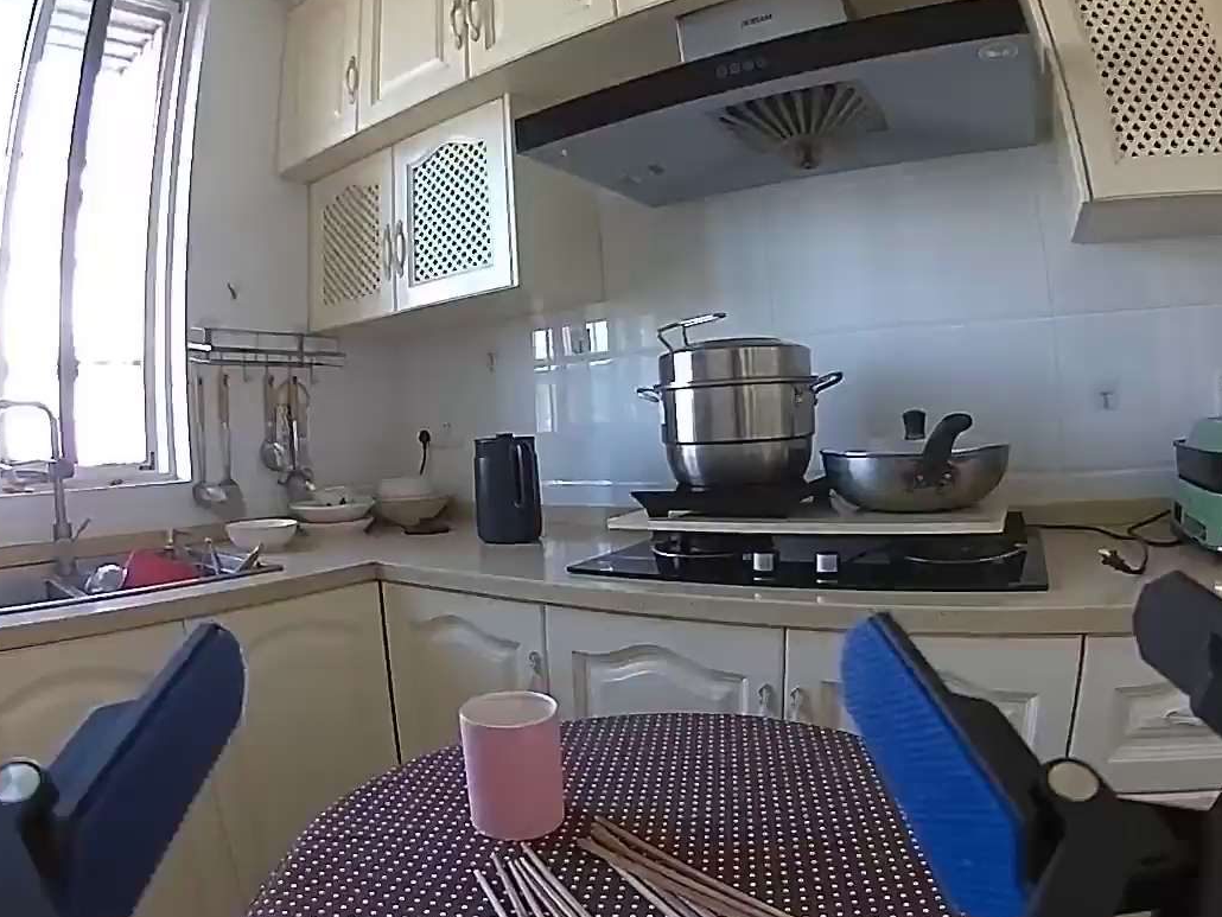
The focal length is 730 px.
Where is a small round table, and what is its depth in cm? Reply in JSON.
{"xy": [782, 801], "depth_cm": 55.1}
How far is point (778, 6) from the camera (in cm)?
104.8
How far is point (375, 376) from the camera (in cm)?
210.8
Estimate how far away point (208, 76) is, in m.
1.69
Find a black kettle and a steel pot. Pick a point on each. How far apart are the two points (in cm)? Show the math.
Black kettle: at (509, 489), depth ≈ 152.3 cm
Steel pot: at (737, 414), depth ≈ 115.9 cm
Offset across the image ≈ 41.3 cm
Depth offset = 152.3 - 115.9 = 36.4 cm
Straight-line distance = √(offset across the image² + depth offset²) = √(41.3² + 36.4²) = 55.1 cm
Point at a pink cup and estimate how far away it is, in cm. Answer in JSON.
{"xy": [509, 765], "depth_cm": 53.2}
